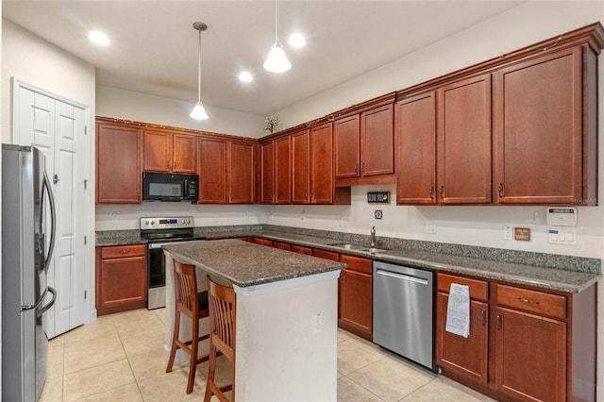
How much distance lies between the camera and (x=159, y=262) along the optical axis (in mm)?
4297

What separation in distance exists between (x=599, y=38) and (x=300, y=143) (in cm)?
319

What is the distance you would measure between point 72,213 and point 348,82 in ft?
12.1

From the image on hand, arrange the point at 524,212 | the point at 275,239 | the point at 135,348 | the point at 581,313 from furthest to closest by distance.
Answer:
the point at 275,239 → the point at 135,348 → the point at 524,212 → the point at 581,313

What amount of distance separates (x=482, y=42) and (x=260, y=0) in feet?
6.55

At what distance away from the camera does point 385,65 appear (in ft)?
12.4

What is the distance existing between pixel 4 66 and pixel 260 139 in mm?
3288

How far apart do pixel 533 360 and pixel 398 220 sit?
1.77 m

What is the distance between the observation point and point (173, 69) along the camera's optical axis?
12.8ft

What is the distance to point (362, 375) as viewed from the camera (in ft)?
8.77

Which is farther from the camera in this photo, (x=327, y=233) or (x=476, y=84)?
(x=327, y=233)

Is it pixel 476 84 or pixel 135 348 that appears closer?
pixel 476 84

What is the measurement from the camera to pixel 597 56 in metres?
2.26

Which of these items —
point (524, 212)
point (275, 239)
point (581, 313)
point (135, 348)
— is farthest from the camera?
point (275, 239)

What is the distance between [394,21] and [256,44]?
53.3 inches

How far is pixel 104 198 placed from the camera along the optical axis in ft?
13.7

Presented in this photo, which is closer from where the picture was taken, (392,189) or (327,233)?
(392,189)

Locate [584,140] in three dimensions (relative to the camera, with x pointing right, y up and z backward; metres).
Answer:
(1.85, 0.40, -2.11)

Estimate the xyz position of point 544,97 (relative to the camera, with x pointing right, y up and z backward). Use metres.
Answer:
(1.70, 0.73, -2.26)

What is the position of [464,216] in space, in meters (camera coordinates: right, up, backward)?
(1.52, -0.15, -3.00)

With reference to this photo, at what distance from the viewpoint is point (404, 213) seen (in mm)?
3543

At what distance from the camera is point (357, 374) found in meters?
2.69

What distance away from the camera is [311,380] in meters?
2.07
